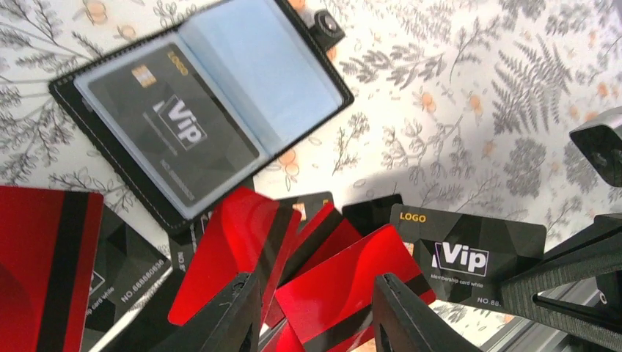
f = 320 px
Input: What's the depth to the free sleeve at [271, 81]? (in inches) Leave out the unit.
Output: 8.0
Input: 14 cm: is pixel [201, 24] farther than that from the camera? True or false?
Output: True.
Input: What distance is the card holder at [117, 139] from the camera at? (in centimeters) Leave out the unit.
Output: 17.2
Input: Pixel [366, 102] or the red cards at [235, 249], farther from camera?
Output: pixel [366, 102]
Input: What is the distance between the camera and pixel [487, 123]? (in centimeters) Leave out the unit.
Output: 29.7
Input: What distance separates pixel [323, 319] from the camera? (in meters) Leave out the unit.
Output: 0.165
